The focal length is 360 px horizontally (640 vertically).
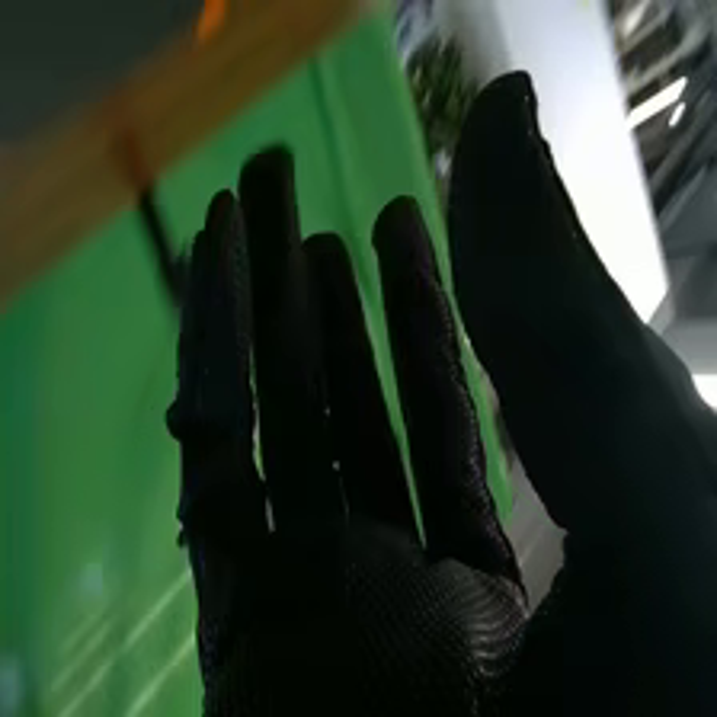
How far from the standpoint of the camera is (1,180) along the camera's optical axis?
225 mm

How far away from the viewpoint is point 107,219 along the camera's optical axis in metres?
0.34

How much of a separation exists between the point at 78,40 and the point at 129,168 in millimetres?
118

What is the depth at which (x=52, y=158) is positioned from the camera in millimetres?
242

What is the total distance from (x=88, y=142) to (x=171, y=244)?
0.414 feet

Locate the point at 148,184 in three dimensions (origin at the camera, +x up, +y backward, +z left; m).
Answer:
(0.095, -0.352, 0.209)

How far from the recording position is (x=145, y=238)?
0.37m

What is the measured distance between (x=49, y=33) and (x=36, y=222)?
12.5 centimetres

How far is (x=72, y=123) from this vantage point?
0.23m

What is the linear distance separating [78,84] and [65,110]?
0.050ft

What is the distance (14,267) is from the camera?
296mm

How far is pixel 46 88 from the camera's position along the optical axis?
20.6 centimetres

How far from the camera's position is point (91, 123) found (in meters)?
0.24

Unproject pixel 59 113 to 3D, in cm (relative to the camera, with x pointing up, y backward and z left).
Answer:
(8.5, -22.2, 18.8)

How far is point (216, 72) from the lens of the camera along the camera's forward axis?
30.5cm

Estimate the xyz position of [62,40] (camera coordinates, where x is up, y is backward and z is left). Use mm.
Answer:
(97, -196, 163)

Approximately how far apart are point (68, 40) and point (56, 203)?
11.1 cm
